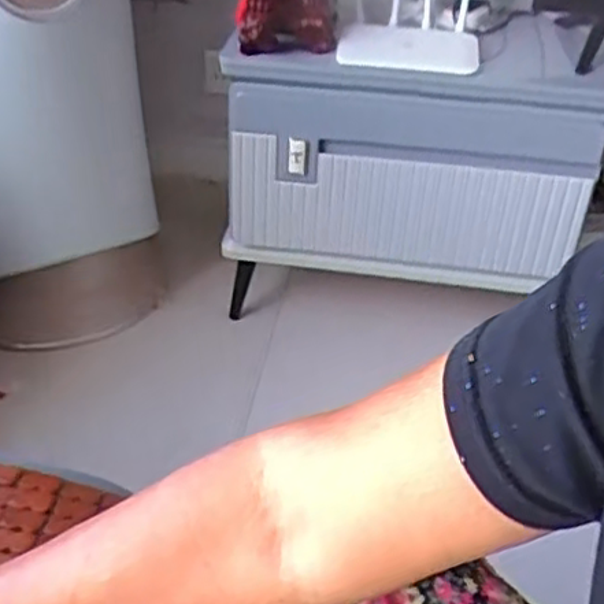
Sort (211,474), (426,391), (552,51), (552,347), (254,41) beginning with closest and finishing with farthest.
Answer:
(552,347)
(426,391)
(211,474)
(254,41)
(552,51)

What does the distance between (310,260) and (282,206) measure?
121 mm

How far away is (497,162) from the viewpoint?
1.214 meters

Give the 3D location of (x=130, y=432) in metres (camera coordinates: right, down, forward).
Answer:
(-0.306, 0.233, 1.469)

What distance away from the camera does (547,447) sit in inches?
12.39

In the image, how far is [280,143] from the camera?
1210 mm

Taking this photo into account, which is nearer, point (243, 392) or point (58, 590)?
point (58, 590)

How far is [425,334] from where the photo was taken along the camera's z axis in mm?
1595

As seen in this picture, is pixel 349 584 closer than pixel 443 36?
Yes

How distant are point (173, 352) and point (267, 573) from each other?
1103 millimetres

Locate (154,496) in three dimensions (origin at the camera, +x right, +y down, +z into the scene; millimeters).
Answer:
(-71, 93, 395)

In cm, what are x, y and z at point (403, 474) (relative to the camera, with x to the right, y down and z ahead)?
(4.1, 7.0, 33.8)

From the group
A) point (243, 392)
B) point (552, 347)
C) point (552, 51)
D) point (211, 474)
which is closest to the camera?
point (552, 347)

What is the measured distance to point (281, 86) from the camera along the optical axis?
117.2 centimetres

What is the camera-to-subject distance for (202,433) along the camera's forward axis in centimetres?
152.3

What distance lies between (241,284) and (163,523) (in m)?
1.055

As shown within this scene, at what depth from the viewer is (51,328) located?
4.504 ft

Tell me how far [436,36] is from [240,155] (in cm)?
33.9

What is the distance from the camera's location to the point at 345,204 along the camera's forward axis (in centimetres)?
127.8

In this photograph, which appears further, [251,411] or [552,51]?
[251,411]

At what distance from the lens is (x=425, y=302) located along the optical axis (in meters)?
1.578

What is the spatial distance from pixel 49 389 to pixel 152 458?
0.232 metres

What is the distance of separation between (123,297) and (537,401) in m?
1.199
